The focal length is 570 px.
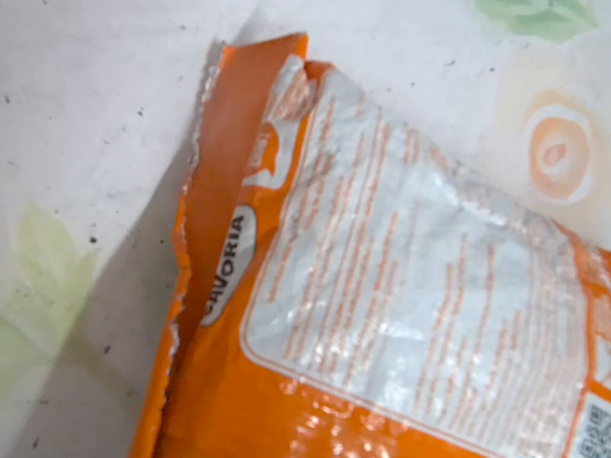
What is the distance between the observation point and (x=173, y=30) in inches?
4.96

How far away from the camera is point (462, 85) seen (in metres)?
0.16

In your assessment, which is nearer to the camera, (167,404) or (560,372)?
(167,404)

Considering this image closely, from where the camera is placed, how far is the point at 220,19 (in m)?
0.13

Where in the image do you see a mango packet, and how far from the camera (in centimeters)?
(411,327), 9.8 centimeters

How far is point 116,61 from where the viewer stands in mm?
120

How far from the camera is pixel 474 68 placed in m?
0.16

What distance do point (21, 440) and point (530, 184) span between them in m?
0.14

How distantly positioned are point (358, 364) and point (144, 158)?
0.06m

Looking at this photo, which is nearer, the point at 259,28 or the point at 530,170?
the point at 259,28

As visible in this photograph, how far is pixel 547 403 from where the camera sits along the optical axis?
106mm

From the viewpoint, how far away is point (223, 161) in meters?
0.11

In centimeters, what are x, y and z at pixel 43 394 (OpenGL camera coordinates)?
(-5.2, -3.0, -10.6)

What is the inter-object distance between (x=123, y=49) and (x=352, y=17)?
0.06 metres

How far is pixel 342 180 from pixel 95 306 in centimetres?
5.5

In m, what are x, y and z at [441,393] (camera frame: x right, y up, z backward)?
(0.022, -0.025, -0.097)

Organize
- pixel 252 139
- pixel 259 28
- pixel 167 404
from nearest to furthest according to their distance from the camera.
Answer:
1. pixel 167 404
2. pixel 252 139
3. pixel 259 28

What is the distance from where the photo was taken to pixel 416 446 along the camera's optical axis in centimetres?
9.3
